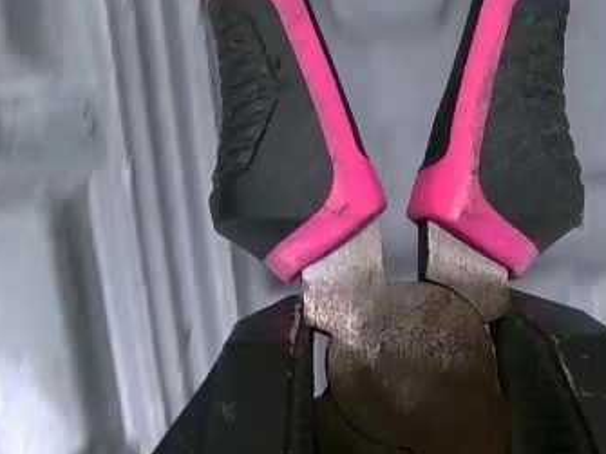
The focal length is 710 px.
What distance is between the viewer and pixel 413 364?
0.087 m

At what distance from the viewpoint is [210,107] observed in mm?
130

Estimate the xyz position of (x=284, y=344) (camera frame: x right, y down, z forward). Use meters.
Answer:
(-0.002, 0.013, 0.079)

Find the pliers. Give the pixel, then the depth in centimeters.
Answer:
(485, 132), 8.9 centimeters

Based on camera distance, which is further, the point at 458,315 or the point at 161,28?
the point at 161,28

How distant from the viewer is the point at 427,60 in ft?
0.433

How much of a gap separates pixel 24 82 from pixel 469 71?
0.087 m

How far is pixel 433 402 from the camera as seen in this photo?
0.282 feet

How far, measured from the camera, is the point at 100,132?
134 millimetres

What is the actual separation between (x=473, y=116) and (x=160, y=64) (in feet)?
0.205

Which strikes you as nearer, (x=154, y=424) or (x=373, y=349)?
(x=373, y=349)

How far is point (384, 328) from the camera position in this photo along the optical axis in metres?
0.088

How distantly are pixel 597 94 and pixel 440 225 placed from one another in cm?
5.9

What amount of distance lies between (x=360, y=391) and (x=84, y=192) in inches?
2.93

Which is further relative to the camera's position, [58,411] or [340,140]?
[58,411]

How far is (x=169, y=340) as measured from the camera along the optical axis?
13.6 centimetres

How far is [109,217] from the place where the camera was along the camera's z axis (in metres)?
0.135

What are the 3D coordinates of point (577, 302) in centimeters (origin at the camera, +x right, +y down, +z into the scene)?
(5.3, 1.5, 13.3)
